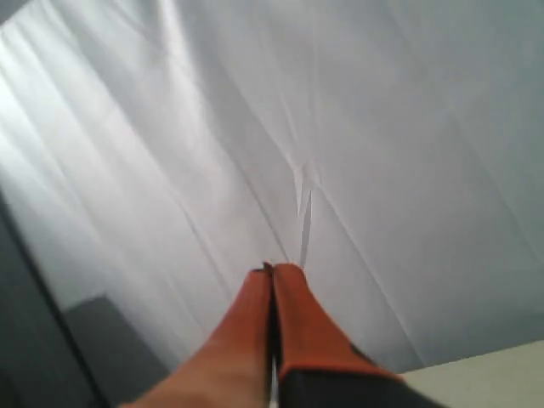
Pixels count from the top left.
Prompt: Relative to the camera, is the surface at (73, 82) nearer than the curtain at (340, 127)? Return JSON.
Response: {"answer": false}

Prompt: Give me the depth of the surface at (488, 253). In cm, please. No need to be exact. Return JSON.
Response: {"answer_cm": 67}

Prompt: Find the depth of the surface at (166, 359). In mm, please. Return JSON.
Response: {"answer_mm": 975}

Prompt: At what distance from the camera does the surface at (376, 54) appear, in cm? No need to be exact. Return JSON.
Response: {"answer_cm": 65}

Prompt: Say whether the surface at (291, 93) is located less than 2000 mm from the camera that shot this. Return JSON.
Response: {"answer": true}

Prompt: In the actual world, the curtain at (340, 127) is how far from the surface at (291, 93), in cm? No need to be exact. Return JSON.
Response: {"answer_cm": 10}

